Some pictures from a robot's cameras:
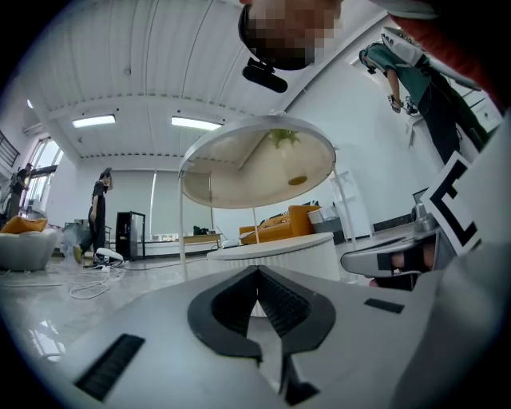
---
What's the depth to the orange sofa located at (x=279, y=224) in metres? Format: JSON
{"result_m": 1.63}

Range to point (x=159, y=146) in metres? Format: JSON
{"result_m": 2.57}

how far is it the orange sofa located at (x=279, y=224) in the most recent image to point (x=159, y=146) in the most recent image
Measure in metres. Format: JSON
{"result_m": 3.60}

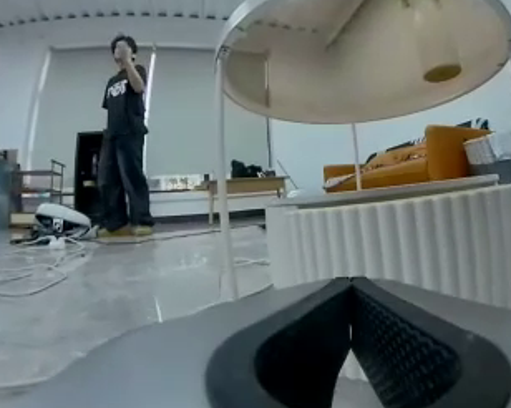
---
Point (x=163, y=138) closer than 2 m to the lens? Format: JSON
{"result": false}

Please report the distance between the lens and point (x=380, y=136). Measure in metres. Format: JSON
{"result_m": 2.56}

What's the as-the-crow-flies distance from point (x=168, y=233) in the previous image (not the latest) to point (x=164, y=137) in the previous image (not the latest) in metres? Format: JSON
{"result_m": 2.49}

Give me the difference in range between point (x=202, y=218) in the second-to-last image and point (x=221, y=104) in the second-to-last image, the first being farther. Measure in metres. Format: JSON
{"result_m": 1.30}

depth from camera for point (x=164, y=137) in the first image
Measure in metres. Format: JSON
{"result_m": 2.38}

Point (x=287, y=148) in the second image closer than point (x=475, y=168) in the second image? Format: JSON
{"result": false}

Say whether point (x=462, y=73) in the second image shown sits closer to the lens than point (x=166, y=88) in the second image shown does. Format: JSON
{"result": true}

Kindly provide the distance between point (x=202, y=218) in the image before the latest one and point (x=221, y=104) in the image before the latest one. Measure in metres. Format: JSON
{"result_m": 2.89}

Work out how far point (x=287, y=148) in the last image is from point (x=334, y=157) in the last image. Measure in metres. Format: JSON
{"result_m": 0.71}

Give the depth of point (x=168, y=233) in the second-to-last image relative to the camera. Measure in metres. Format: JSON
{"result_m": 2.78}

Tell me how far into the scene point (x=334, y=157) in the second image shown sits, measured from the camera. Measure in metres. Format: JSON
{"result_m": 3.56}

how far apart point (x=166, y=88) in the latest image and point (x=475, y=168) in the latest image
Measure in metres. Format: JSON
{"result_m": 3.80}

